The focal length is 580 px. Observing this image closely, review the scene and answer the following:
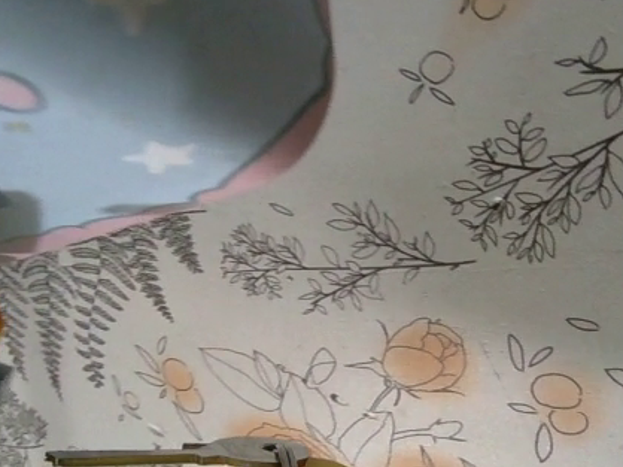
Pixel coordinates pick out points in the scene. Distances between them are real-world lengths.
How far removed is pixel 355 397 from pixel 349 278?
2.9cm

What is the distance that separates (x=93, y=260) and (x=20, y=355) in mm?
62

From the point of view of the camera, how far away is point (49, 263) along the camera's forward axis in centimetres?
17.2

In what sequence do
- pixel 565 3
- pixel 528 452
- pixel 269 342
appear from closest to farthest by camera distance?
1. pixel 565 3
2. pixel 528 452
3. pixel 269 342

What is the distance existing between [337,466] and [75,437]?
0.142 m

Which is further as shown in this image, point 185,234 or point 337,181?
point 185,234

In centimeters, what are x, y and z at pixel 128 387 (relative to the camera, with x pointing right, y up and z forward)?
(-5.5, -4.6, 17.1)

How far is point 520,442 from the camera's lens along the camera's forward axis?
116mm

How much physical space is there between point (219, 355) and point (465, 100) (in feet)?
0.286

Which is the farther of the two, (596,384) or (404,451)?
(404,451)

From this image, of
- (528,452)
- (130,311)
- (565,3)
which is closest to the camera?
(565,3)

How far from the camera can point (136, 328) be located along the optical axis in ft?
0.531

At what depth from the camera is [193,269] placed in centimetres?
14.6

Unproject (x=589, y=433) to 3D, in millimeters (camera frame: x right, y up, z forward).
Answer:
(53, -38, 109)

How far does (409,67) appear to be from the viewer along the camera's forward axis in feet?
0.354

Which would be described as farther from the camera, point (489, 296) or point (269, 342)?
point (269, 342)

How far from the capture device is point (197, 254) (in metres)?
0.144

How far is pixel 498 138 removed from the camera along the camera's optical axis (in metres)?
0.104

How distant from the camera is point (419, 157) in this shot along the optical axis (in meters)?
0.111

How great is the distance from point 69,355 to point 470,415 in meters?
0.126

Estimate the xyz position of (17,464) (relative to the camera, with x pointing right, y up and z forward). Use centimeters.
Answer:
(-11.6, -9.1, 21.8)

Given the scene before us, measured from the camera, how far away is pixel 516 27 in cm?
9.8

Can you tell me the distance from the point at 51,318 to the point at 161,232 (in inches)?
2.43
